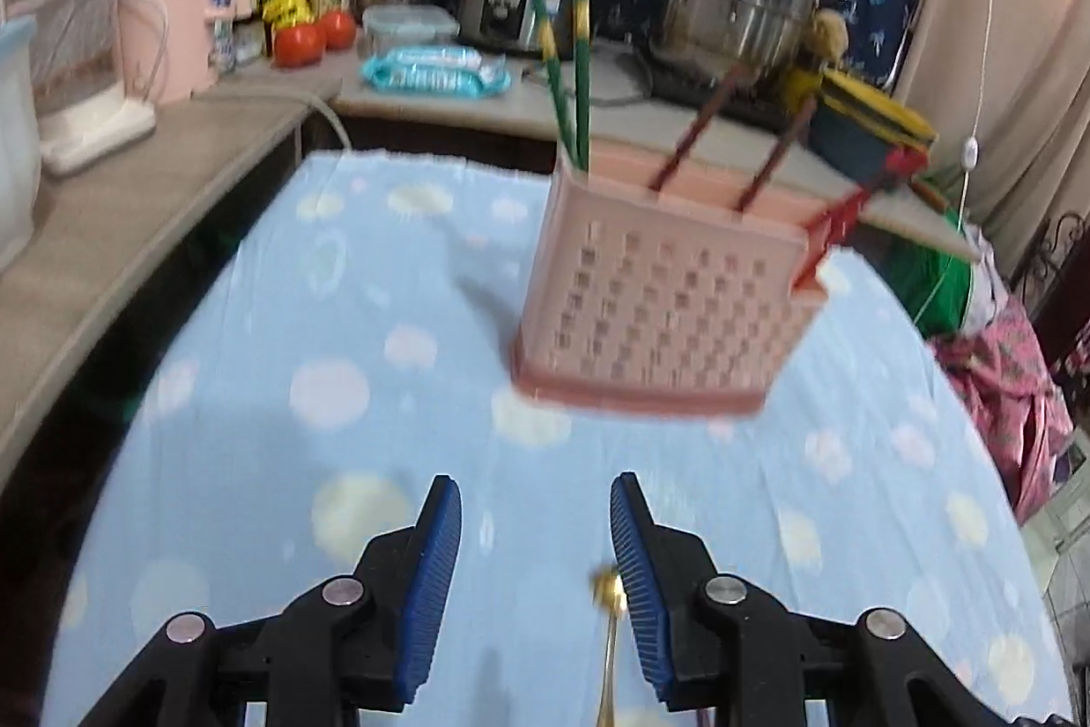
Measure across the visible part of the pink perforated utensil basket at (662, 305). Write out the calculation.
True size ≈ 16.0 cm
Edges: (648, 413), (707, 166)
Size in pixels = √((707 − 648)² + (413 − 166)²) = 254 px
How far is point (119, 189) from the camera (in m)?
0.362
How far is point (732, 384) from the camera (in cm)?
34.3
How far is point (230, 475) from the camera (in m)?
0.256
